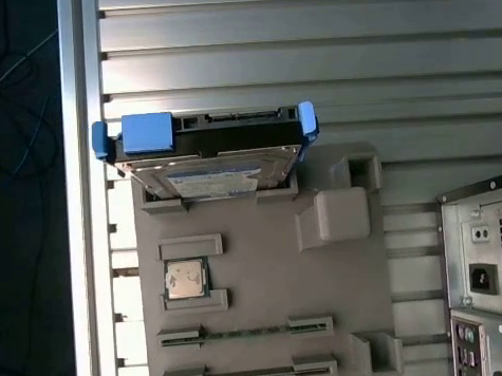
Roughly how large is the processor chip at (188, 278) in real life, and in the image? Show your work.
Actual size ~ 3.6 cm
Opposite edges: (165, 281), (207, 277)
Size in the image = sqrt((207 - 165)**2 + (281 - 277)**2) = 42 px
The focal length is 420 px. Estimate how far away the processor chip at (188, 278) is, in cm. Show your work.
Depth = focal length * actual size / size in the image = 420 * 3.6 / 42 = 36.0 cm
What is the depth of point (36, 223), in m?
1.166
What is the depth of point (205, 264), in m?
0.362
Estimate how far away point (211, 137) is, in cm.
22.2
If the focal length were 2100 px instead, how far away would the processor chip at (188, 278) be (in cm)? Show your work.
Depth = focal length * actual size / size in the image = 2100 * 3.6 / 42 = 180.0 cm
